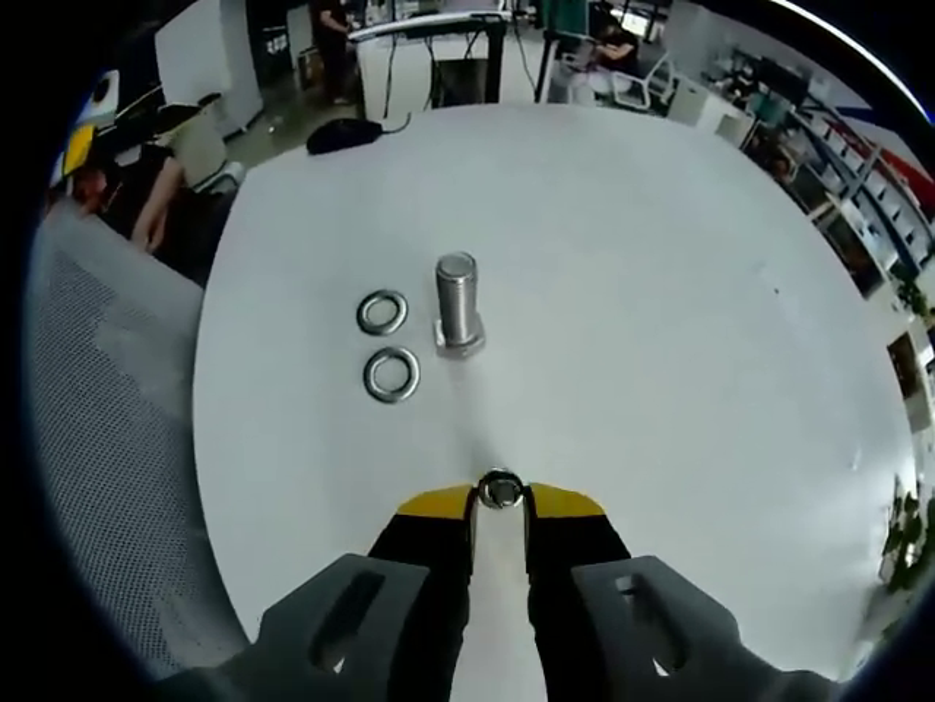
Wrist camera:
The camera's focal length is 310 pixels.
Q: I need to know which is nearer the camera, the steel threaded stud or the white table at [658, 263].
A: steel threaded stud
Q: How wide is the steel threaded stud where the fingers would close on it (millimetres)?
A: 19
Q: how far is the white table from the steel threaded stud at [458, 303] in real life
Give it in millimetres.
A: 200
